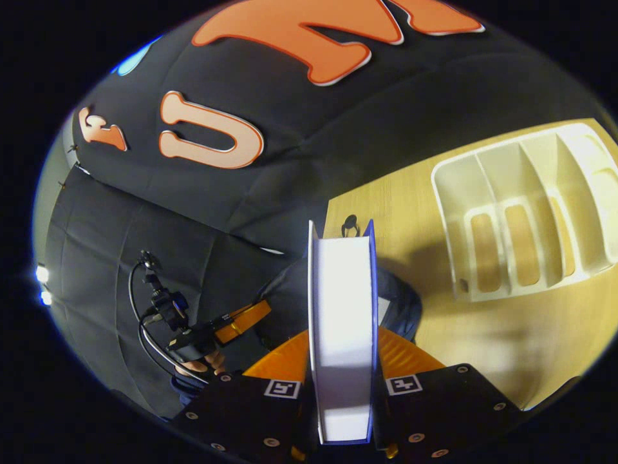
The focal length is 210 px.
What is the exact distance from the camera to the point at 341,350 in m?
0.100

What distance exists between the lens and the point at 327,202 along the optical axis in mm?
774

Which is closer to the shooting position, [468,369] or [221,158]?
[468,369]

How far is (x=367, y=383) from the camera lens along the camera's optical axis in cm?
8.7

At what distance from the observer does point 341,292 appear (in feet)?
0.375

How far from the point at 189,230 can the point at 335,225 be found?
22.76 inches

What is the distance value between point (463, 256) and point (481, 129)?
1.231 feet

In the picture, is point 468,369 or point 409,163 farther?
point 409,163

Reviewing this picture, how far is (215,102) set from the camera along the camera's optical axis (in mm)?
320

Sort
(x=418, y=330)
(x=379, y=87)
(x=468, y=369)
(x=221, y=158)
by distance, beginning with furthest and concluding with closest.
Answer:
(x=221, y=158)
(x=418, y=330)
(x=379, y=87)
(x=468, y=369)

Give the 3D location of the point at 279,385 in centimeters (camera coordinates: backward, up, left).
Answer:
(-6.5, -7.4, 1.6)

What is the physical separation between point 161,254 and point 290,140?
83.9 cm

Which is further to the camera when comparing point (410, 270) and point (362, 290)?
point (410, 270)

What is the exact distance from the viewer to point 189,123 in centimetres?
37.8

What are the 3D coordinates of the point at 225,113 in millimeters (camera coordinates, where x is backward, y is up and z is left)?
(-354, 293, 192)

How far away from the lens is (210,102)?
31.9 cm

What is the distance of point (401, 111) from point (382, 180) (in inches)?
12.29

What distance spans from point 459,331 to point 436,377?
1.223ft

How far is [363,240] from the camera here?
0.123 meters

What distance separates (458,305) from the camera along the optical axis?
312mm

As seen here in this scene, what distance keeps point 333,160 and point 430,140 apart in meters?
0.280

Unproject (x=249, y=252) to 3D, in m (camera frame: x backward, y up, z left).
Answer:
(-0.935, -0.109, 0.281)

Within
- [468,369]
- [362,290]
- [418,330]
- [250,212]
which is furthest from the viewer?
[250,212]
